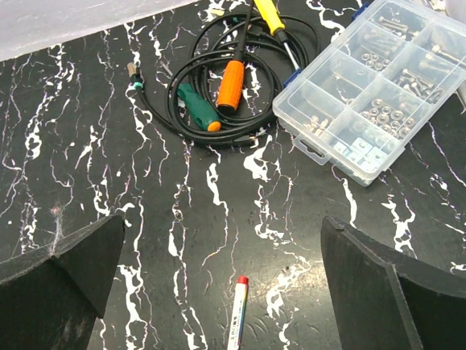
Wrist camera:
The marker lies at roughly 336 mm from the camera.
The camera sees the box at a depth of 366 mm.
The width of the box is 135 mm.
